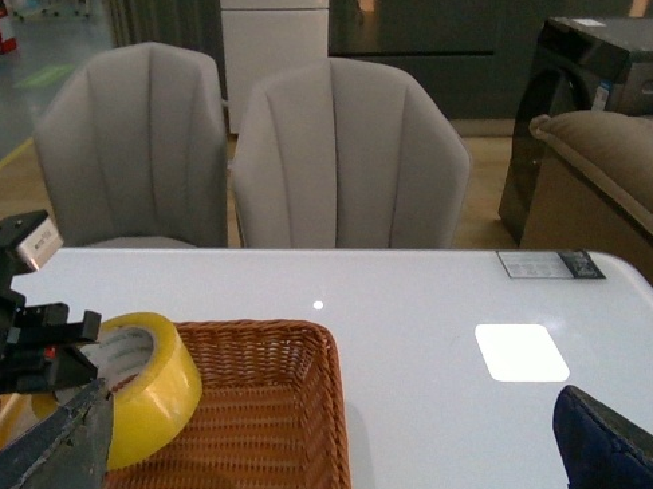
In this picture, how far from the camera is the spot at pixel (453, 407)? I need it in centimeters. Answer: I'd estimate 54.8 cm.
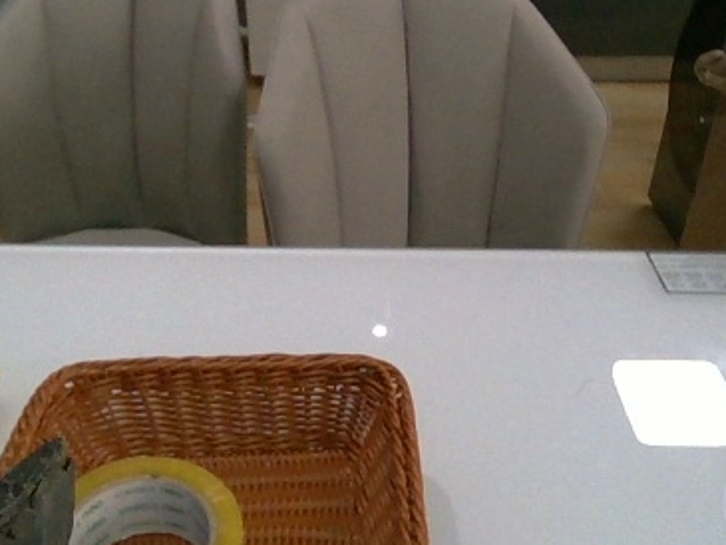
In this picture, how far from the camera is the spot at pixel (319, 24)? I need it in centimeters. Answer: I'd estimate 105.1 cm.
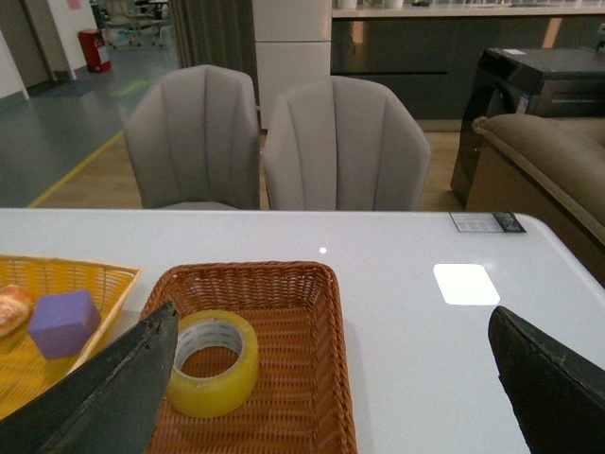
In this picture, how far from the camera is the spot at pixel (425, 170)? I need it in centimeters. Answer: I'd estimate 107.0 cm.
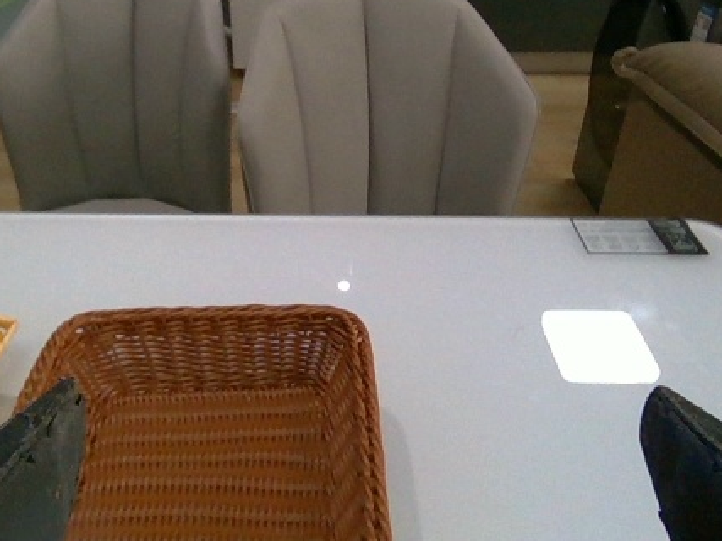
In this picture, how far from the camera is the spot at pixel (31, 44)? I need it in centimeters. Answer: I'd estimate 114.4 cm.
